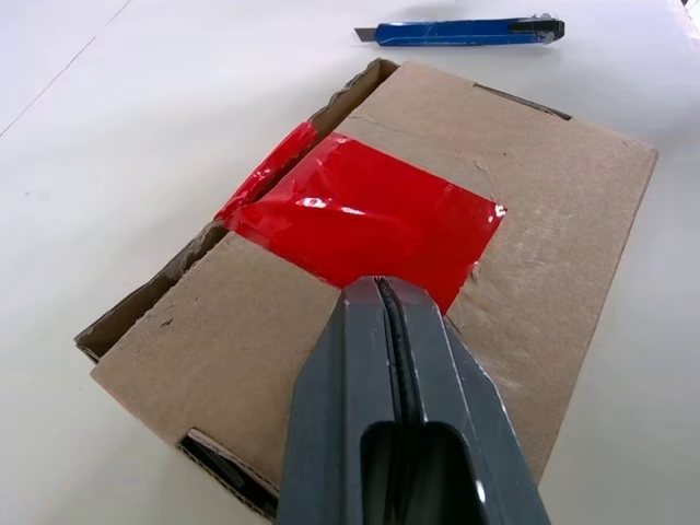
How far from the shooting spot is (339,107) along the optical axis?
5.90 inches

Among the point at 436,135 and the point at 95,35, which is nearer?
the point at 436,135

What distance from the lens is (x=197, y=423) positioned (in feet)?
0.282

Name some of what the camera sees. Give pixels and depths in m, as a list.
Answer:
- red tape (361, 212): 0.117 m

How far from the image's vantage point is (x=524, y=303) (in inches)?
4.34

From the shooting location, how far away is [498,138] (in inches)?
5.32

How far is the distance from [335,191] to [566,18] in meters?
0.235

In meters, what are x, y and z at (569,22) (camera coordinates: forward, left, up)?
(0.257, -0.132, 0.146)

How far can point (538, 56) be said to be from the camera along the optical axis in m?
0.232

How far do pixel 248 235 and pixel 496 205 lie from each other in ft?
0.223

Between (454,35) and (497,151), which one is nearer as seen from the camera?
(497,151)

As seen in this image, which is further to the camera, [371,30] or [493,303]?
[371,30]

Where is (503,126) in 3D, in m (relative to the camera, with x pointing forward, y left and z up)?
(0.141, -0.050, 0.045)

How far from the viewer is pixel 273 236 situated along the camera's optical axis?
11.2 centimetres

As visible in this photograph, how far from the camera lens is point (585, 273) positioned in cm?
11.1

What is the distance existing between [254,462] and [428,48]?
23.4 centimetres

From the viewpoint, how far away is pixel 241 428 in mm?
86

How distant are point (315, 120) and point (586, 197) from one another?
0.085 m
